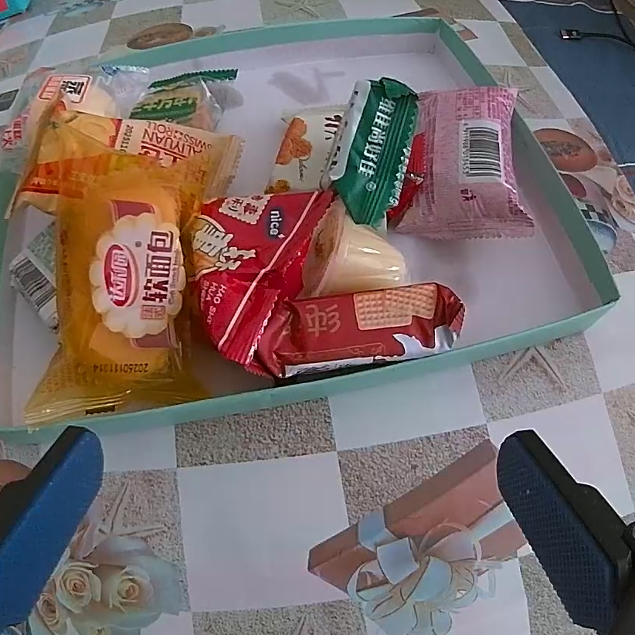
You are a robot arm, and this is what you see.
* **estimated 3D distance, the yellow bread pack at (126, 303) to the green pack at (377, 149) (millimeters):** 99
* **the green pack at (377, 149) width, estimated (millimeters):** 25
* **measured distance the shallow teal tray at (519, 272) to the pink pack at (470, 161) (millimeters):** 62
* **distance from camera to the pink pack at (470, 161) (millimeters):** 202
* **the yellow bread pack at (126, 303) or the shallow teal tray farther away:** shallow teal tray
